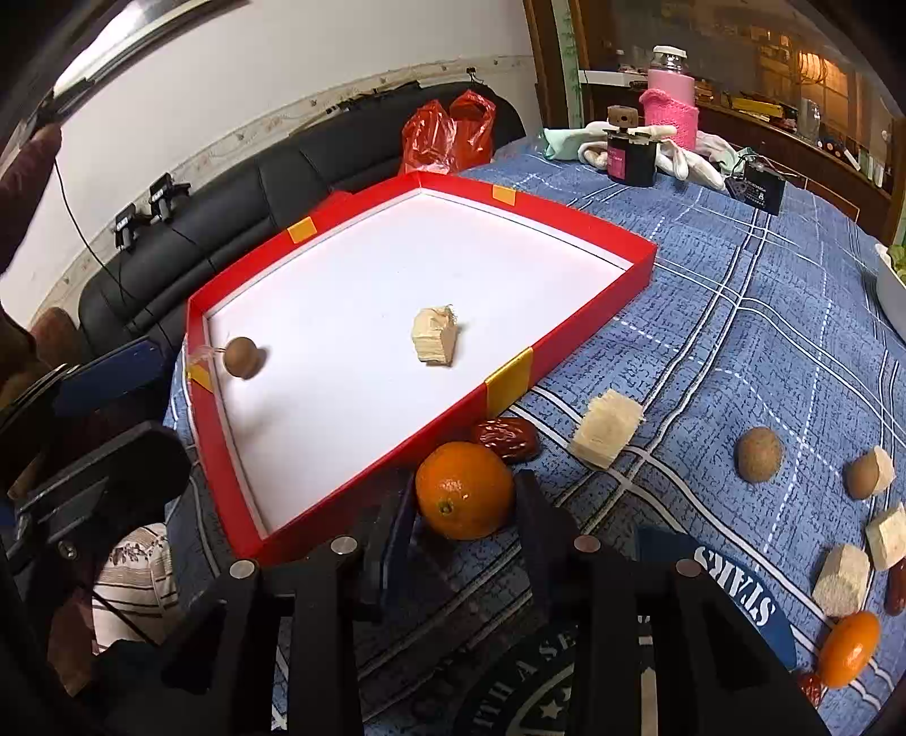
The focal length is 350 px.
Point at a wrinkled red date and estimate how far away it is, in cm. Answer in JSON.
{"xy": [511, 438], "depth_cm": 11.9}
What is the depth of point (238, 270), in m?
0.227
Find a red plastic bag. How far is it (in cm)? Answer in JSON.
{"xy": [439, 141], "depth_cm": 64.3}
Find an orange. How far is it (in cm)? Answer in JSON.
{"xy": [464, 486], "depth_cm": 9.6}
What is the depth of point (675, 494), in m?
0.101
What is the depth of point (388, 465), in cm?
10.3
